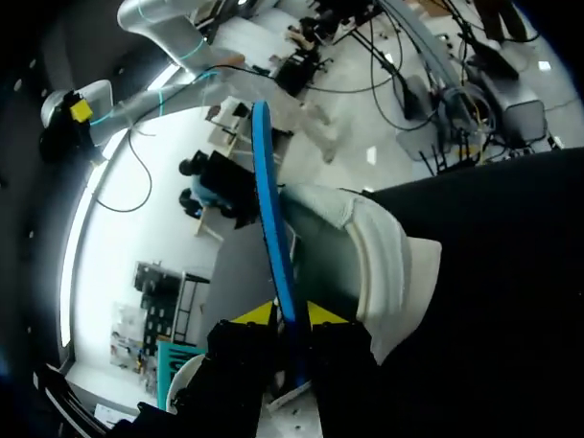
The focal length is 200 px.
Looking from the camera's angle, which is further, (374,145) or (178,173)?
(178,173)

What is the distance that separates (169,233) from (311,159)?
7.025 ft

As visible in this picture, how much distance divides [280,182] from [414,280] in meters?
2.477

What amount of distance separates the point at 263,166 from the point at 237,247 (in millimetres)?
502

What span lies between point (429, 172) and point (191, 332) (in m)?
3.325

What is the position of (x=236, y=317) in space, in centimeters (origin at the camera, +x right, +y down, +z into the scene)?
(-12.3, 21.7, 39.7)

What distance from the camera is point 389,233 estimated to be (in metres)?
0.103

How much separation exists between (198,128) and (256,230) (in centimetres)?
322.3

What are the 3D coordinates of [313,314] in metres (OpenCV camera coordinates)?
(0.010, 0.047, 0.091)

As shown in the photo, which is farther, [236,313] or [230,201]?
[230,201]

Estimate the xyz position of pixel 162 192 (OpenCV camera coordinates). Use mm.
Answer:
(-1885, -411, 2510)

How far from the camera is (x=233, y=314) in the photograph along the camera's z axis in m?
0.414

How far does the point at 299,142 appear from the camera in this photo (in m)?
2.551

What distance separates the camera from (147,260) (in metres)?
2.246

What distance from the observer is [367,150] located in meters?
1.401

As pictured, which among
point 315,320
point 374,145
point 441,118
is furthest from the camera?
point 374,145

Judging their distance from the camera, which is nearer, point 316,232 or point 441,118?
point 316,232

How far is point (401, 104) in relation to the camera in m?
0.740

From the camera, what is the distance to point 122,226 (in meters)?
2.104

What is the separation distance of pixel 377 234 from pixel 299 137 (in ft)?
9.049

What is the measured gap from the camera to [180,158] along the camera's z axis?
271.4 cm

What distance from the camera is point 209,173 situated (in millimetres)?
1892

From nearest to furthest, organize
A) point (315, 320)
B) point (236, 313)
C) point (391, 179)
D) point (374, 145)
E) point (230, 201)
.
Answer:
point (315, 320)
point (236, 313)
point (391, 179)
point (374, 145)
point (230, 201)
